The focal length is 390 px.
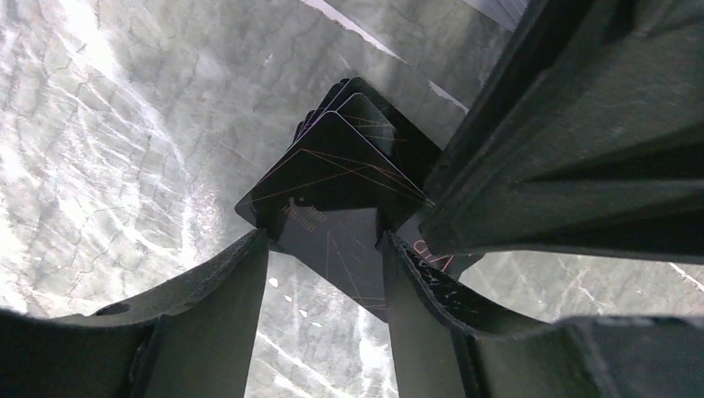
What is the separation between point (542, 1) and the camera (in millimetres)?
96

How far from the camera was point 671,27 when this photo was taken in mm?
65

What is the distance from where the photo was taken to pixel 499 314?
7.5 centimetres

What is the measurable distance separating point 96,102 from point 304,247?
8.9cm

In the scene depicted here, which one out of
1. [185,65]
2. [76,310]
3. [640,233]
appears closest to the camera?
[640,233]

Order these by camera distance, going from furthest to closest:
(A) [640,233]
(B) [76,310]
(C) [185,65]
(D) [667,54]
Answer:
(B) [76,310]
(C) [185,65]
(A) [640,233]
(D) [667,54]

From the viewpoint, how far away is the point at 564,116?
0.083m

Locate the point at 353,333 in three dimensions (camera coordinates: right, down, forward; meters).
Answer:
(0.001, 0.061, 0.180)

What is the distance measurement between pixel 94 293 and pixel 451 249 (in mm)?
141

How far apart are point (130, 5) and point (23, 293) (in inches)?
4.72

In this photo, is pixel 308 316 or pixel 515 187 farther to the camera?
pixel 308 316

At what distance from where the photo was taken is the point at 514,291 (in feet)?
0.604

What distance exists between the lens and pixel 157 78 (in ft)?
0.423

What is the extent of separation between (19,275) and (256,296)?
10.2 centimetres

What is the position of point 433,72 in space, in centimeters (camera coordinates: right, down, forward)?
(2.9, -4.6, 14.1)

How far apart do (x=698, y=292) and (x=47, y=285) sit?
0.299 metres

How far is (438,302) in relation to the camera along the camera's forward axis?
82 mm

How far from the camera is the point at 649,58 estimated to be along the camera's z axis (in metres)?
0.070

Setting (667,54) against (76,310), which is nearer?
(667,54)

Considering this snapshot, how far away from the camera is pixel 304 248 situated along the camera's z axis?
0.155m

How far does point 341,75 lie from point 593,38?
0.081 metres

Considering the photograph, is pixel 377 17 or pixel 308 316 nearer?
pixel 377 17

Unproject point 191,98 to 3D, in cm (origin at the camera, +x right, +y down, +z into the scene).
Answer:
(-5.5, -3.5, 13.3)
